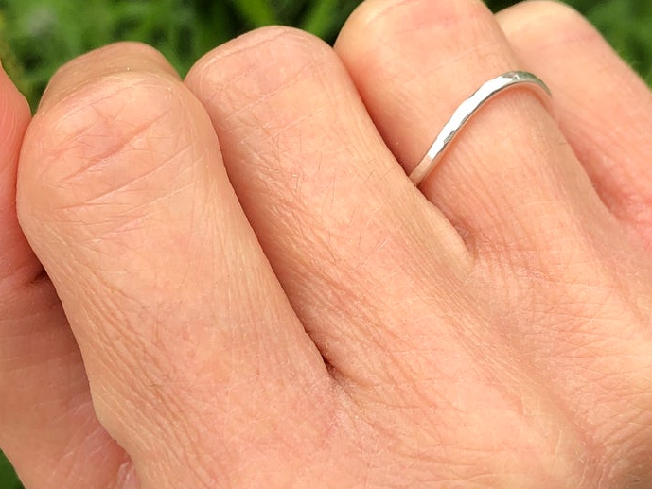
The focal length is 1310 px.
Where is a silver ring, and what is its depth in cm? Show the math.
Pixel: (469, 113)
Endpoints: (410, 175), (520, 71)
Size in the image = √((520 − 410)² + (175 − 71)²) = 151 px
Actual size ≈ 1.8 cm
Depth = focal length × actual size / size in the image = 1310 × 1.8 / 151 = 15.6 cm
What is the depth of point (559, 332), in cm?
15.1
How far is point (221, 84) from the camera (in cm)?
15.2
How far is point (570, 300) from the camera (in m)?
0.151
